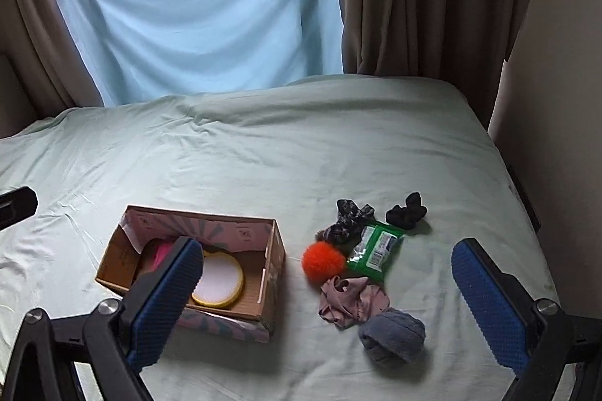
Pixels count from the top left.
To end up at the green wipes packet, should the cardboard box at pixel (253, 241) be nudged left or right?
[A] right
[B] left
A

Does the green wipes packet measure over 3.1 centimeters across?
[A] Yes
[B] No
A

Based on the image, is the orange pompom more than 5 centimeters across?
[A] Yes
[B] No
A

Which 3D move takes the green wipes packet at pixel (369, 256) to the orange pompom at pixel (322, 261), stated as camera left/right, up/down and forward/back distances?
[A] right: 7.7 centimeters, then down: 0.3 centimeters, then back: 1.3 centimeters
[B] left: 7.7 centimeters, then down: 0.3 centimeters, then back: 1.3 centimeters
B

